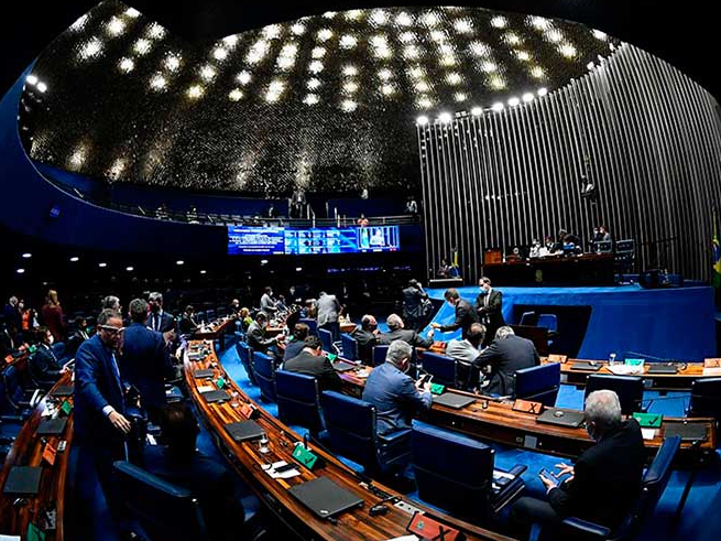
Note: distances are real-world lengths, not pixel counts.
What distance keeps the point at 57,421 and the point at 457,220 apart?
15338 mm

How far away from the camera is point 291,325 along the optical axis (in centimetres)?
711

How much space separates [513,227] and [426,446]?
14.7 m

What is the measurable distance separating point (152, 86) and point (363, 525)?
18118mm

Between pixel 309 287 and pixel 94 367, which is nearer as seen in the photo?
pixel 94 367

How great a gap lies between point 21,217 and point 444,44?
573 inches

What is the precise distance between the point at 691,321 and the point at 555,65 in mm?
12101

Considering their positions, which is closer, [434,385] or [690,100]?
[434,385]

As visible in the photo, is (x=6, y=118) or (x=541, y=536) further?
(x=6, y=118)

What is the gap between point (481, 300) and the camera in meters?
7.82

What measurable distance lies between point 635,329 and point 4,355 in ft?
37.1

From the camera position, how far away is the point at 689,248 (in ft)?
35.8

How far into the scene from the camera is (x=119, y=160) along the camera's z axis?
58.6 feet

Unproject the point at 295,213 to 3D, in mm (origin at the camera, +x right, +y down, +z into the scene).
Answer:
(-3254, -2865, 22116)

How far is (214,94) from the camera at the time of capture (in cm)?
1818

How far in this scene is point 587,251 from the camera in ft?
47.2

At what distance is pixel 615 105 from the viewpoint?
13.1m

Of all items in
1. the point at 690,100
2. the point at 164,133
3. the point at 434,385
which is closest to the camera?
the point at 434,385

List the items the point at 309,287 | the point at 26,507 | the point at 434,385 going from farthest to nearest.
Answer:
the point at 309,287 → the point at 434,385 → the point at 26,507

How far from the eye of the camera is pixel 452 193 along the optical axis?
17260 millimetres

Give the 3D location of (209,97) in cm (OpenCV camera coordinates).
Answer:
(-627, -718, 1822)

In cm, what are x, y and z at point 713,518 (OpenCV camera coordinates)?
(245, 172, 318)

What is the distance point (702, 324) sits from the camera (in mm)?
7398
